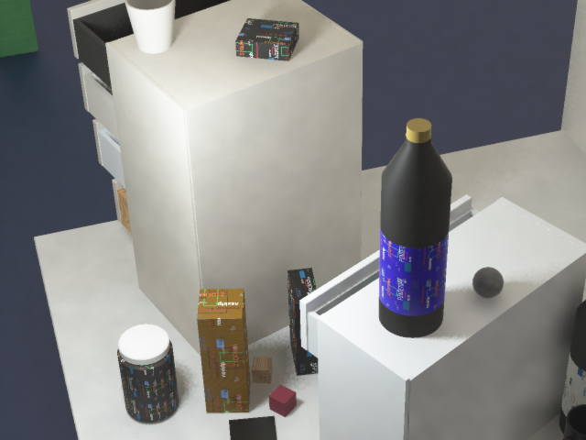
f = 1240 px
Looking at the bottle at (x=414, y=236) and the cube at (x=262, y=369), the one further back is the cube.
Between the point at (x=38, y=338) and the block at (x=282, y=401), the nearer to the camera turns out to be the block at (x=282, y=401).
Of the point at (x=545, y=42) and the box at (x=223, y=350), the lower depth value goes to the box at (x=223, y=350).
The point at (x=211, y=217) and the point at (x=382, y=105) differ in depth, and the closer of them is the point at (x=211, y=217).
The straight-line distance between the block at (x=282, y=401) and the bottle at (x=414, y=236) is 0.54m.
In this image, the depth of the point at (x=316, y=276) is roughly 2.14m.
